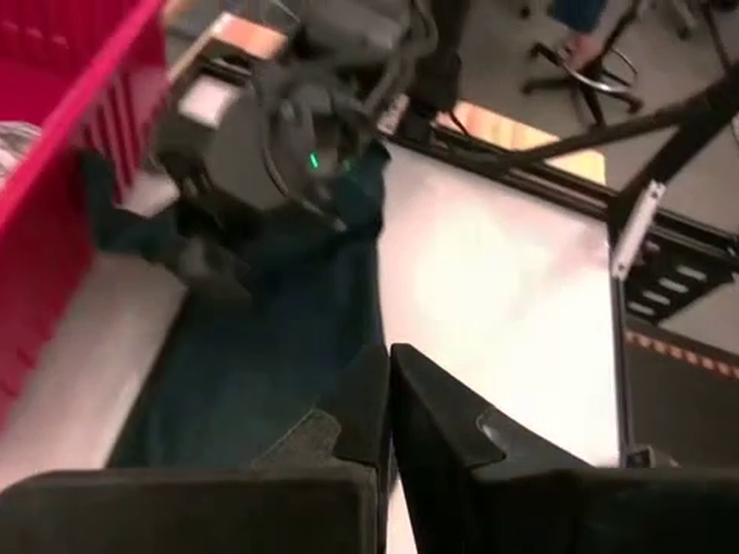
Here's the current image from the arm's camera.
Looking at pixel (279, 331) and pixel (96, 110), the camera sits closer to pixel (96, 110).
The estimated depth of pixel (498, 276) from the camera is 74.0 cm.
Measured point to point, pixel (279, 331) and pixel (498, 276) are 34.3 cm apart.
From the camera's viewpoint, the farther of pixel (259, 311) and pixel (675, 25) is pixel (675, 25).
